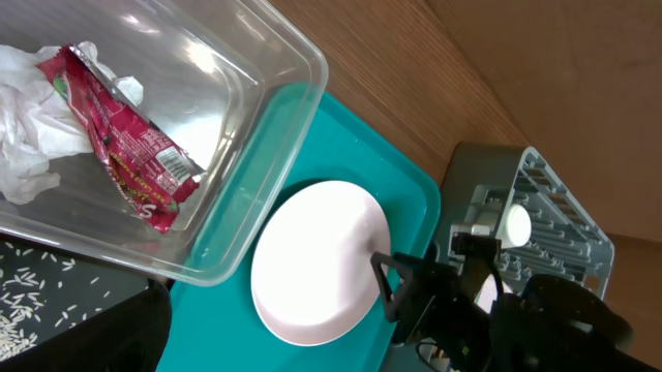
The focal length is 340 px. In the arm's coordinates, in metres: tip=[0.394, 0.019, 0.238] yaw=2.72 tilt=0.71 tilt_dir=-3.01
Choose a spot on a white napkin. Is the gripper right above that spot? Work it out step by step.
White napkin: at (42, 132)
Where the gripper would land: (172, 204)
Offset right in the image ≈ -0.077 m
Offset up in the image ≈ 0.055 m
Image right, in the arm's axes = (cos(yaw), sin(yaw)) = (cos(2.72), sin(2.72)) = (-0.912, 0.409)
Image up, in the arm's axes = (-sin(yaw), cos(yaw)) = (-0.409, -0.912)
Move = offset right * image right + offset up * image up = -0.077 * (-0.912, 0.409) + 0.055 * (-0.409, -0.912) = (0.048, -0.082) m
Target = tip + move = (0.394, 0.019) + (0.048, -0.082) = (0.442, -0.063) m
Length of the move = sqrt(0.048^2 + (-0.082)^2) = 0.095 m
Lined up (within 0.02 m)? 0.095 >= 0.02, so no
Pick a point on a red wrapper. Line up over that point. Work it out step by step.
Red wrapper: at (148, 163)
Where the gripper would land: (172, 204)
Offset right in the image ≈ -0.015 m
Offset up in the image ≈ 0.034 m
Image right, in the arm's axes = (cos(yaw), sin(yaw)) = (cos(2.72), sin(2.72)) = (-0.912, 0.409)
Image up, in the arm's axes = (-sin(yaw), cos(yaw)) = (-0.409, -0.912)
Move = offset right * image right + offset up * image up = -0.015 * (-0.912, 0.409) + 0.034 * (-0.409, -0.912) = (0.000, -0.037) m
Target = tip + move = (0.394, 0.019) + (0.000, -0.037) = (0.394, -0.018) m
Length of the move = sqrt(0.000^2 + (-0.037)^2) = 0.037 m
Already lined up (within 0.02 m)? 0.037 >= 0.02, so no
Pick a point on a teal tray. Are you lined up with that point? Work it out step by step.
Teal tray: at (221, 340)
Where the gripper would land: (172, 204)
Offset right in the image ≈ 0.045 m
Offset up in the image ≈ -0.143 m
Image right, in the arm's axes = (cos(yaw), sin(yaw)) = (cos(2.72), sin(2.72)) = (-0.912, 0.409)
Image up, in the arm's axes = (-sin(yaw), cos(yaw)) = (-0.409, -0.912)
Move = offset right * image right + offset up * image up = 0.045 * (-0.912, 0.409) + (-0.143) * (-0.409, -0.912) = (0.017, 0.149) m
Target = tip + move = (0.394, 0.019) + (0.017, 0.149) = (0.411, 0.168) m
Length of the move = sqrt(0.017^2 + 0.149^2) = 0.150 m
Lined up (within 0.02 m)? 0.150 >= 0.02, so no
